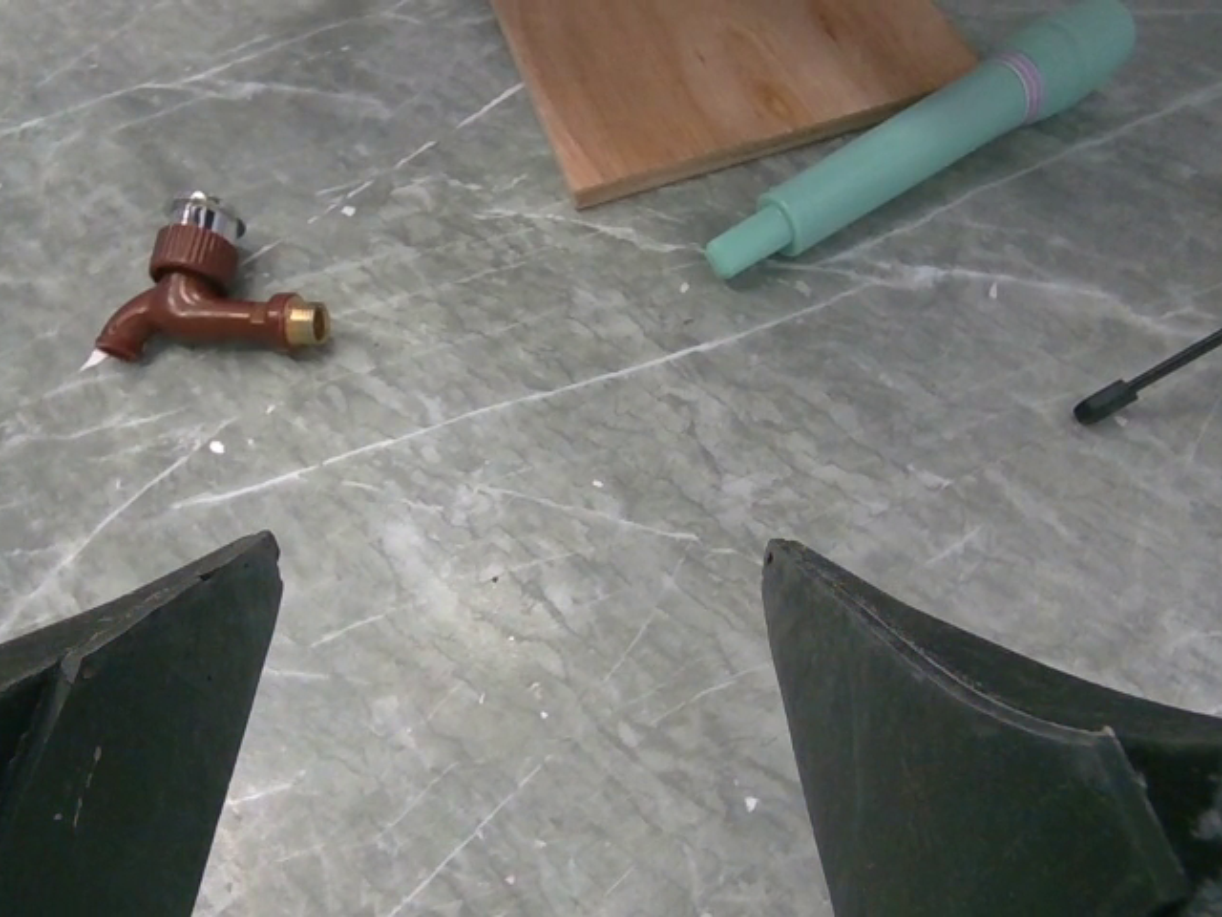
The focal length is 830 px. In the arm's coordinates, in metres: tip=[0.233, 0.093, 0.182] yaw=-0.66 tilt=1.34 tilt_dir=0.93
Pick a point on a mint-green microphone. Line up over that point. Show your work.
Mint-green microphone: pixel (1070, 48)
Spot straight below the gripper: (575, 721)
Gap right in the image ≈ 0.239 m
Gap up in the image ≈ 0.292 m
Image right, in the arm's axes = (cos(yaw), sin(yaw)) = (cos(-0.66), sin(-0.66)) = (0.790, -0.613)
Image up, in the arm's axes = (-sin(yaw), cos(yaw)) = (0.613, 0.790)
Move = gap right × image right + gap up × image up = 0.239 × (0.790, -0.613) + 0.292 × (0.613, 0.790) = (0.368, 0.084) m
Goal = tip + move = (0.233, 0.093) + (0.368, 0.084) = (0.601, 0.177) m
Distance to move = √(0.368² + 0.084²) = 0.377 m
Lined up before moving (within 0.02 m)? 0.377 ≥ 0.02, so no
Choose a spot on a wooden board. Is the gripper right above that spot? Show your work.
Wooden board: pixel (682, 86)
Spot straight below the gripper: (575, 721)
Gap right in the image ≈ 0.063 m
Gap up in the image ≈ 0.316 m
Image right, in the arm's axes = (cos(yaw), sin(yaw)) = (cos(-0.66), sin(-0.66)) = (0.790, -0.613)
Image up, in the arm's axes = (-sin(yaw), cos(yaw)) = (0.613, 0.790)
Move = gap right × image right + gap up × image up = 0.063 × (0.790, -0.613) + 0.316 × (0.613, 0.790) = (0.243, 0.211) m
Goal = tip + move = (0.233, 0.093) + (0.243, 0.211) = (0.476, 0.304) m
Distance to move = √(0.243² + 0.211²) = 0.322 m
Lined up (within 0.02 m)? 0.322 ≥ 0.02, so no
